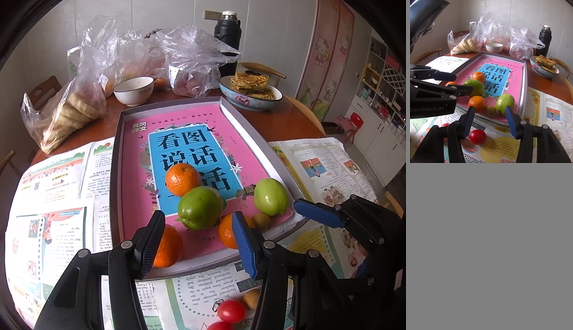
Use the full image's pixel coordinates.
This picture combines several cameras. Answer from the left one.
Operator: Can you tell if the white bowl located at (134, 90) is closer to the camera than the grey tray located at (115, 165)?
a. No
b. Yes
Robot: a.
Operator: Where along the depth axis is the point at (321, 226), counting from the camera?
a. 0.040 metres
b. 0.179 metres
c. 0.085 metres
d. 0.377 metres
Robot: b.
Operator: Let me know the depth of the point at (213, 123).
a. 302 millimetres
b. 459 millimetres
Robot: a.
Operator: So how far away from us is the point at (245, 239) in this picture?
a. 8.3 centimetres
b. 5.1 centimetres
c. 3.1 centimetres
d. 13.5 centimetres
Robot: a.
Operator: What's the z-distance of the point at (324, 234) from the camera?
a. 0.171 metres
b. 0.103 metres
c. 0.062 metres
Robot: a.
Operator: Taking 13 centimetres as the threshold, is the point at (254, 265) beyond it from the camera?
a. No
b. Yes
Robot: a.
